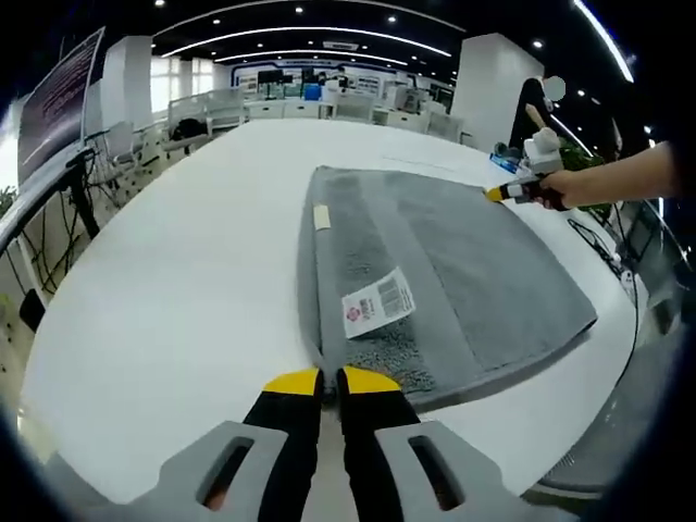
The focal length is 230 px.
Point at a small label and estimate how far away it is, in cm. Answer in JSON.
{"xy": [322, 222], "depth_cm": 22.2}
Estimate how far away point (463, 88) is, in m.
2.478
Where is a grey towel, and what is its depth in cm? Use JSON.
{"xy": [498, 307], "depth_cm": 16.3}
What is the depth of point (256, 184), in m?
0.299
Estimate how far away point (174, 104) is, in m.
1.580
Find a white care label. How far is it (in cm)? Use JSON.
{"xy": [383, 303], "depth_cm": 13.6}
